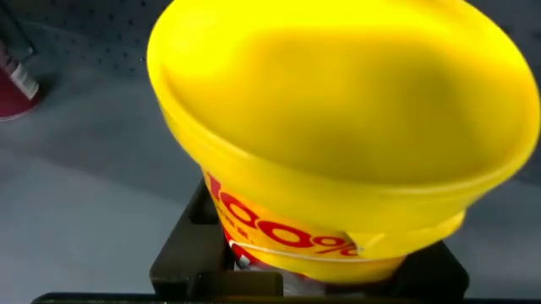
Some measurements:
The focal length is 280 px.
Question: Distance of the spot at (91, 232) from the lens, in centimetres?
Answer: 24.6 centimetres.

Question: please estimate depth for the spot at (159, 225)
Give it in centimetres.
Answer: 25.6 centimetres.

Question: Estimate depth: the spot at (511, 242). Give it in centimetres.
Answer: 28.4 centimetres.

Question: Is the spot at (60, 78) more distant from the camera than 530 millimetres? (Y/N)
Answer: N.

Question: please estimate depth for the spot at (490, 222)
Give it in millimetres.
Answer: 295 millimetres.

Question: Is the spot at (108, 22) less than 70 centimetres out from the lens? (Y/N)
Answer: Y.

